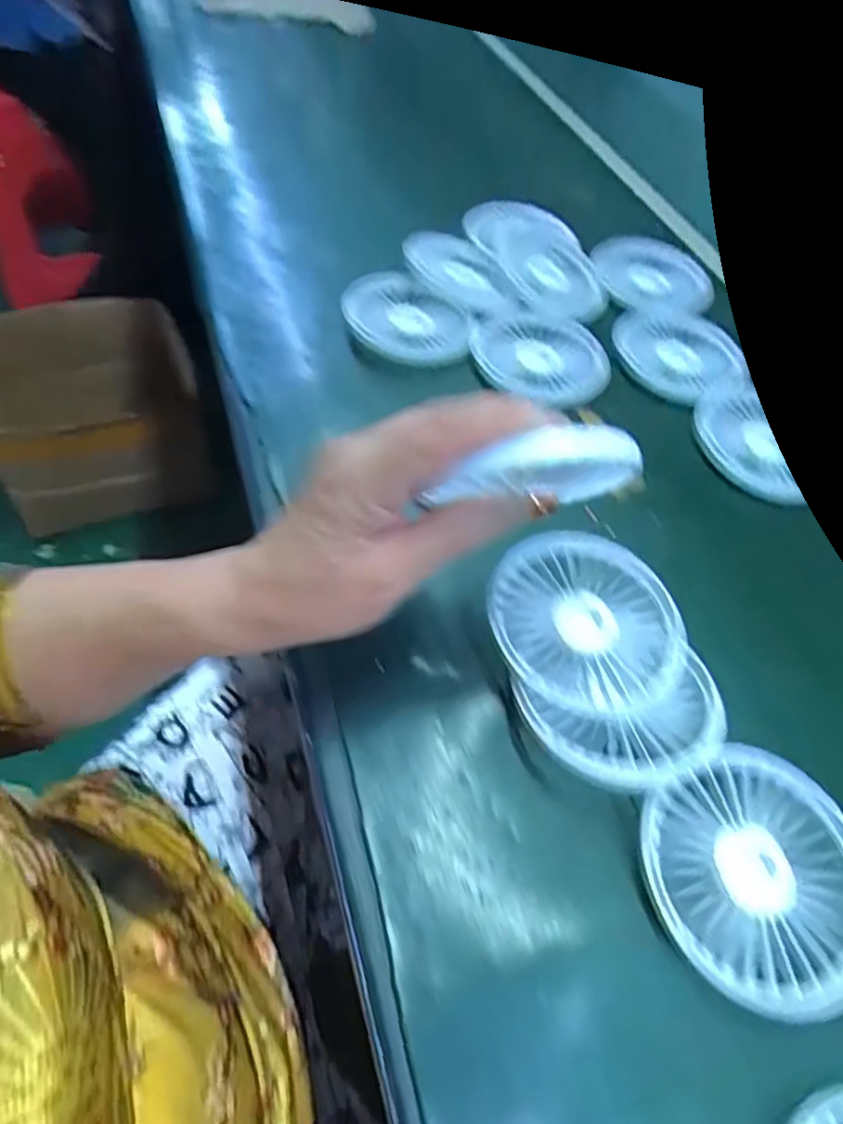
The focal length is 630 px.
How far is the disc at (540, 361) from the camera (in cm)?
43.9
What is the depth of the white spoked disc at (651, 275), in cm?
51.2
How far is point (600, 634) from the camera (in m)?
0.29
